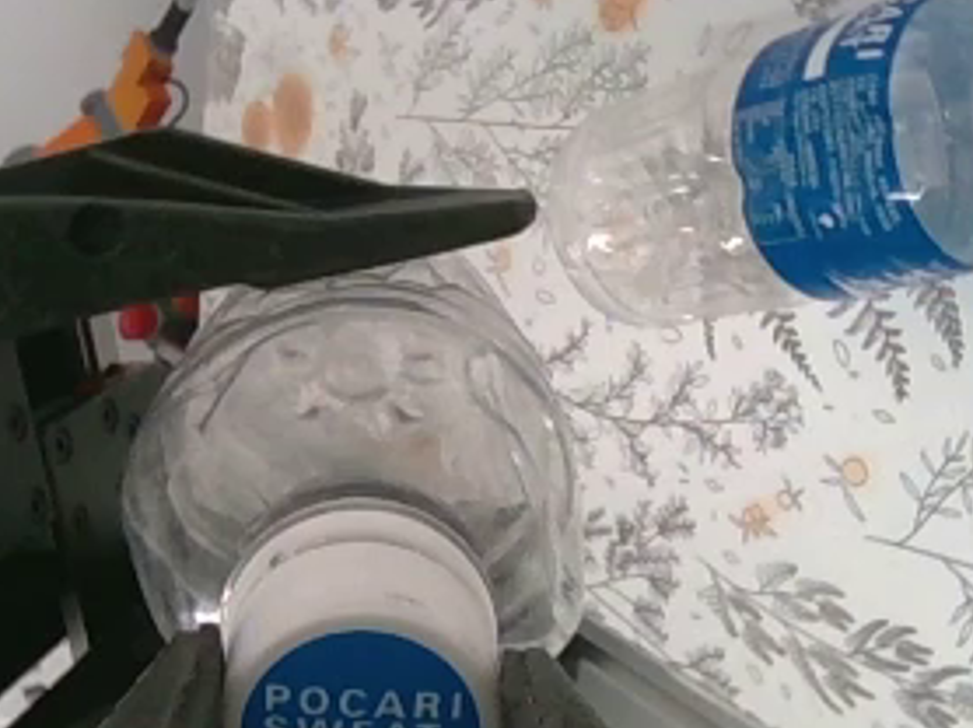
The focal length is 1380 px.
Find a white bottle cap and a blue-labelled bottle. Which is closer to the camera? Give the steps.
White bottle cap: pixel (362, 624), depth ≈ 13.7 cm
Blue-labelled bottle: pixel (890, 141), depth ≈ 29.1 cm
Compare the depths: 13.7 < 29.1
Closer: white bottle cap
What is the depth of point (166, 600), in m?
0.194
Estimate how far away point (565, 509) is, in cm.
19.6
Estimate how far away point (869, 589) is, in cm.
38.6
